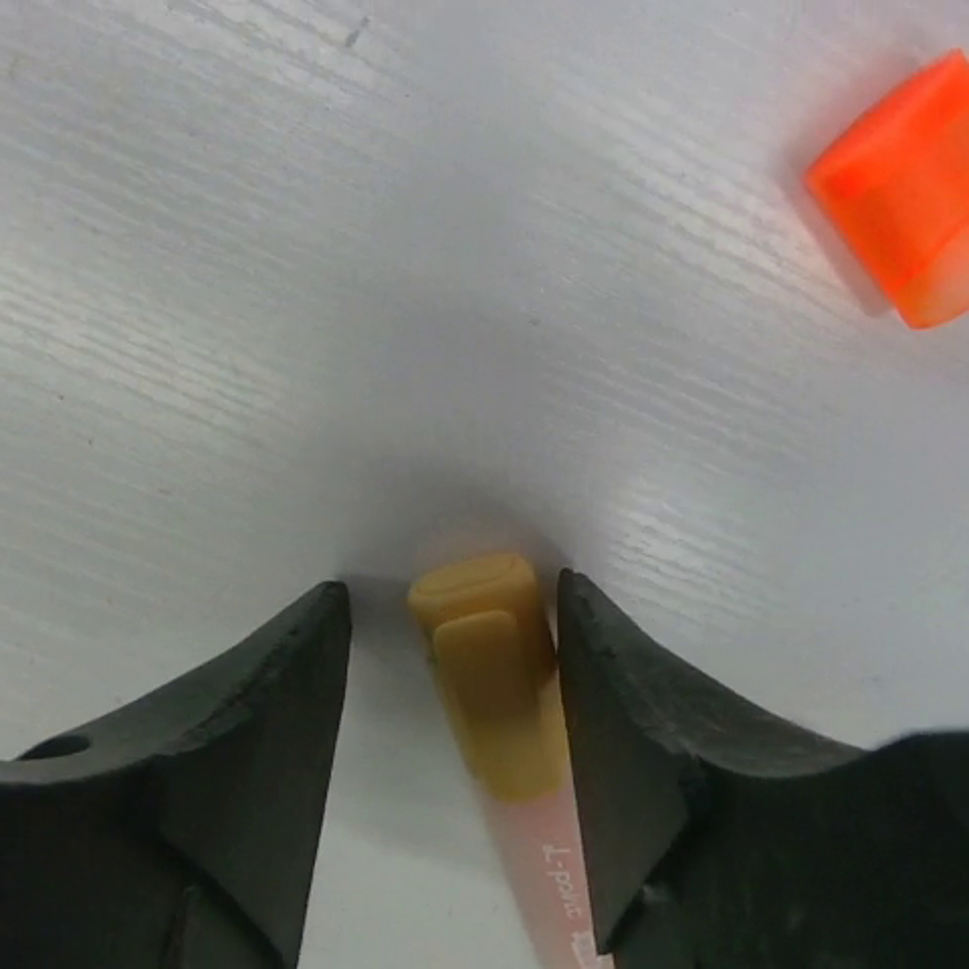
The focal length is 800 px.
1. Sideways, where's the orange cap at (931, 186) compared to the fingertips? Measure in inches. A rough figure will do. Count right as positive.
3
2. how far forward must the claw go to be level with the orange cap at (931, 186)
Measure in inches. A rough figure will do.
1
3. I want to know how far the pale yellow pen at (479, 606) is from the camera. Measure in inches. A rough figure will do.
5
